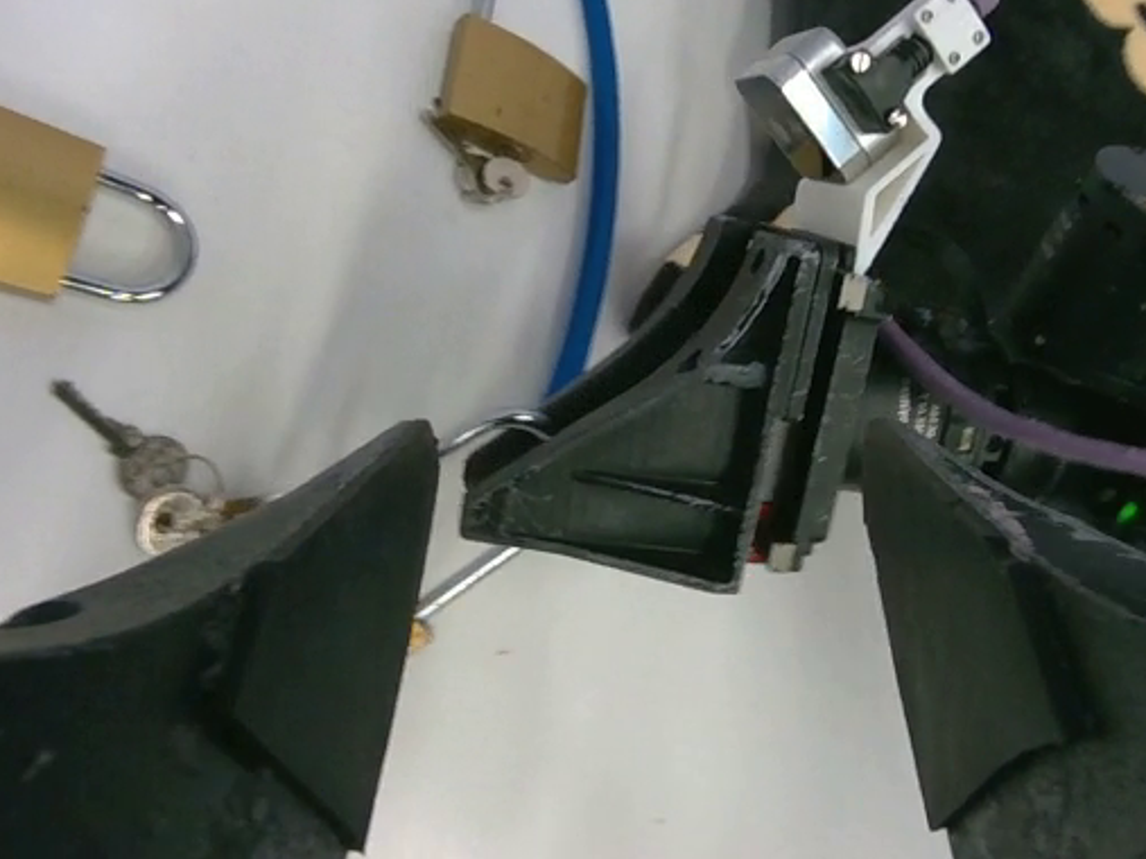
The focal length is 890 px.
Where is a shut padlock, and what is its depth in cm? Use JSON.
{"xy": [14, 193], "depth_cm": 23.2}
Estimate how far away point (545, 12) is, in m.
0.41
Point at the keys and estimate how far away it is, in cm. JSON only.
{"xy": [139, 469], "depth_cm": 25.4}
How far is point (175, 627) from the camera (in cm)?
6.9
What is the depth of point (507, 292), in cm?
36.7
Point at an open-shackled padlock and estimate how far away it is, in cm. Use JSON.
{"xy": [516, 96], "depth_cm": 36.9}
